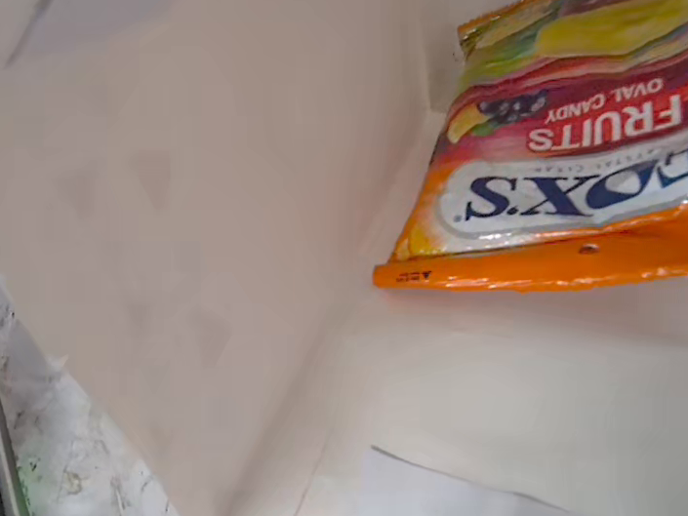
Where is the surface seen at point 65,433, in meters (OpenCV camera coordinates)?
(-0.169, 0.099, 0.365)

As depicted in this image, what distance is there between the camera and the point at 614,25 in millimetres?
261

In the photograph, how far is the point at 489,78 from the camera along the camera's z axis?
0.910 ft

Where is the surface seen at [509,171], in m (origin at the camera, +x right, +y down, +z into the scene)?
(0.054, -0.027, 0.247)

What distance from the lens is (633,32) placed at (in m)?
0.256

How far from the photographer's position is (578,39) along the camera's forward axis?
10.47 inches

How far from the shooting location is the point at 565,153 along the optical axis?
0.241m

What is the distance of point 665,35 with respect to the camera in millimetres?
249

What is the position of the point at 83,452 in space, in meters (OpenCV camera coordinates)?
(-0.152, 0.105, 0.352)

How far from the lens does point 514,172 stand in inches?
9.69

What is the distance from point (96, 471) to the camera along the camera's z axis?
0.339 metres

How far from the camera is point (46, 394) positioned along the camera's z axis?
0.392 metres

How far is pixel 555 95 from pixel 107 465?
0.270m
